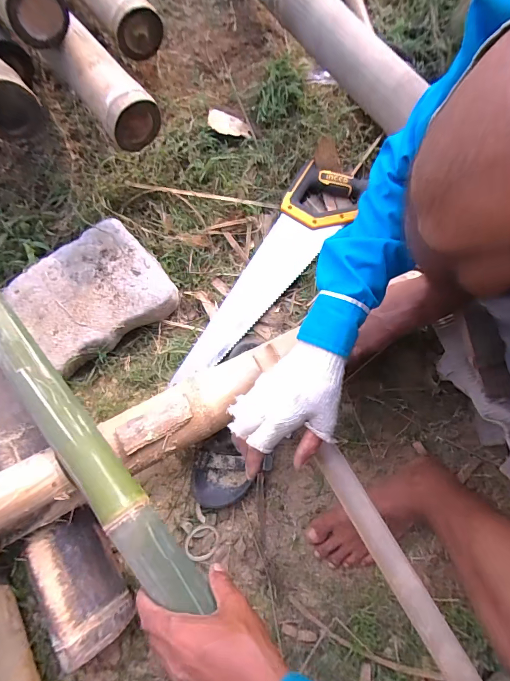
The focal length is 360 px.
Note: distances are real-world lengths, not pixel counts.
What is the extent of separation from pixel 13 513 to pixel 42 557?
0.365 ft

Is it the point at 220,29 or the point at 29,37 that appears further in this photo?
the point at 220,29

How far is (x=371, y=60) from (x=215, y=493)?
72.5 centimetres

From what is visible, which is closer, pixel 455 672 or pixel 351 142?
pixel 455 672

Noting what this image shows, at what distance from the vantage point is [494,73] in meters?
0.15

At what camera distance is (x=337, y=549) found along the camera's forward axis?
0.58 m

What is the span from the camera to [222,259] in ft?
2.32

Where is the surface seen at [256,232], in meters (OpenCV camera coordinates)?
(0.003, -0.212, 0.702)

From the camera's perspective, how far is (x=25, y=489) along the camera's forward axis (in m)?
0.43

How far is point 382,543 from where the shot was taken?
17.71 inches

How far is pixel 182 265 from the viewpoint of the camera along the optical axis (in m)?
0.69

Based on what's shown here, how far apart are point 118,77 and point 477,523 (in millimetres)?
700

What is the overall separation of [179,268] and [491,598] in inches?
24.78

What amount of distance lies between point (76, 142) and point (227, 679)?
0.82 metres

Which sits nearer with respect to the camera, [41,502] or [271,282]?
[41,502]

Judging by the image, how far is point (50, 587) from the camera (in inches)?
18.80

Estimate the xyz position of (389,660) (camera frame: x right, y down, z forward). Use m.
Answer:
(0.208, 0.494, 0.550)

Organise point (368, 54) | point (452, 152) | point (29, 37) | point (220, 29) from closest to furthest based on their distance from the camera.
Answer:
point (452, 152)
point (29, 37)
point (368, 54)
point (220, 29)

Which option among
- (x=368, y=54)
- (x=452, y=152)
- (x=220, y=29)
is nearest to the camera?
(x=452, y=152)

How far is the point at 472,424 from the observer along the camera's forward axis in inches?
24.78

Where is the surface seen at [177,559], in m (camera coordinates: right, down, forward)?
(-0.087, 0.243, 0.396)

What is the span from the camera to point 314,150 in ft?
2.29

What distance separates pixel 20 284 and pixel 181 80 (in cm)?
49.9
